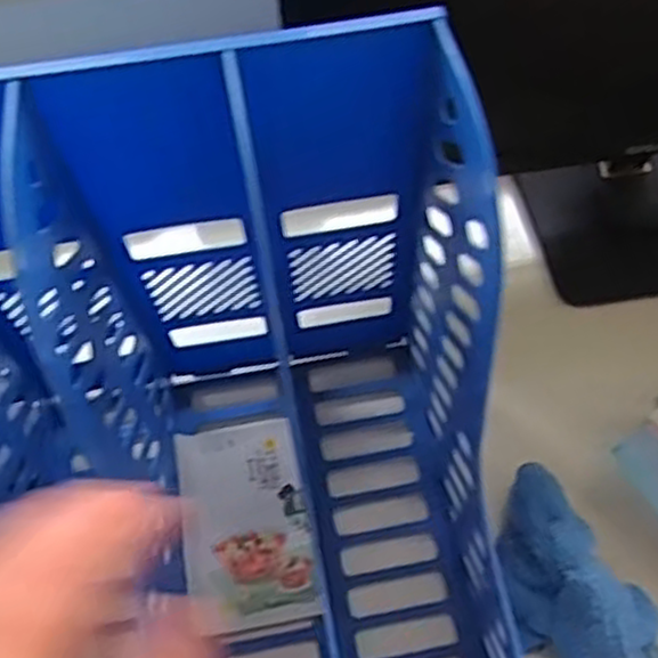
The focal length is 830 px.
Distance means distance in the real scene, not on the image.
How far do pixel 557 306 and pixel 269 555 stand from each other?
27.1 cm

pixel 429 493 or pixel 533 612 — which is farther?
pixel 429 493

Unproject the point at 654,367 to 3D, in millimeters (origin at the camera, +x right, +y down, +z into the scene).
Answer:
(249, 29, 636)

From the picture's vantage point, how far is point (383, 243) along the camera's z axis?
473 mm

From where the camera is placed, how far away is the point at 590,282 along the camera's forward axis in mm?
669

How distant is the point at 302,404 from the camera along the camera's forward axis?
1.860 ft

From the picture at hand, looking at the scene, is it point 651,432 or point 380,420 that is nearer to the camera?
point 651,432

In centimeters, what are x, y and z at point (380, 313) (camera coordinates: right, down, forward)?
(3.4, -1.1, 55.0)

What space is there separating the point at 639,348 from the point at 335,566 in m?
0.29

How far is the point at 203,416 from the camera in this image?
564 mm

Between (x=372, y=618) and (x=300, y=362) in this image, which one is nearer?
(x=372, y=618)

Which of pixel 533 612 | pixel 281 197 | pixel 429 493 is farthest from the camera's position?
pixel 429 493

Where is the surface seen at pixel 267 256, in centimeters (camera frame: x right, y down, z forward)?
(-3.5, -4.1, 46.6)

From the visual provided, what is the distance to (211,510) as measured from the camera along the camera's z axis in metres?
0.54

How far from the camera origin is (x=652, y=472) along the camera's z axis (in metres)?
0.50

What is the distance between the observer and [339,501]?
1.789 ft

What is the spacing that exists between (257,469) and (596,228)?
333 millimetres

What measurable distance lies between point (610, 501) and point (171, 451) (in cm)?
29.0

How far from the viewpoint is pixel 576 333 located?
0.61 meters

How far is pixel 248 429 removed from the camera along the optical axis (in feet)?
1.83

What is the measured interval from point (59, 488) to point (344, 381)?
334mm

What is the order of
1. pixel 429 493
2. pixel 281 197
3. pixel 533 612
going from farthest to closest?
pixel 429 493
pixel 533 612
pixel 281 197

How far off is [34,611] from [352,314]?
1.151 ft
